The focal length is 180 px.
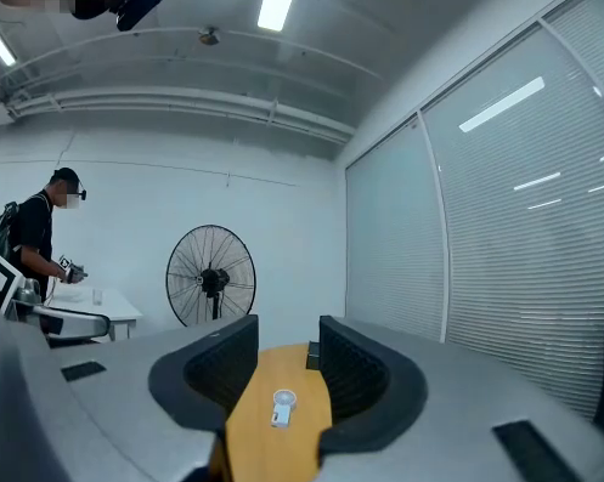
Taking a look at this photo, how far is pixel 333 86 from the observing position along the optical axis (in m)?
1.95

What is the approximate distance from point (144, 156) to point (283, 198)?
6.094 feet

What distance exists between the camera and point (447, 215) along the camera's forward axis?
1.00m

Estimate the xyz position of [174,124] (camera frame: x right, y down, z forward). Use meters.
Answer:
(-1.694, -1.543, 1.833)

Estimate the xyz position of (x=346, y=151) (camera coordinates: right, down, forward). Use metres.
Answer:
(0.587, -1.142, 2.156)

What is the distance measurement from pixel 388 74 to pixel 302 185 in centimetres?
161.7

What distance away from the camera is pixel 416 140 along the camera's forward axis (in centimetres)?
120.8

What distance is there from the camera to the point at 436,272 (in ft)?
3.43

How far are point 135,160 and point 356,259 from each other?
9.377 ft

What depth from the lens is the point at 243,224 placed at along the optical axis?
1962 millimetres

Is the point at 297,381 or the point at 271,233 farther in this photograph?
the point at 271,233

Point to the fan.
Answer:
(282, 407)

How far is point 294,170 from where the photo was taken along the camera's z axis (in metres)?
2.28

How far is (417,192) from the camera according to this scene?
122.7cm

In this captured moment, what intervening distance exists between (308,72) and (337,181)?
1.59 metres

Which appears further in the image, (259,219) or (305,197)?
(305,197)

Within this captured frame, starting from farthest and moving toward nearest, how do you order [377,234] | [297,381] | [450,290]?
[377,234], [450,290], [297,381]

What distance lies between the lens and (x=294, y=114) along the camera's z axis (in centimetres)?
173.2
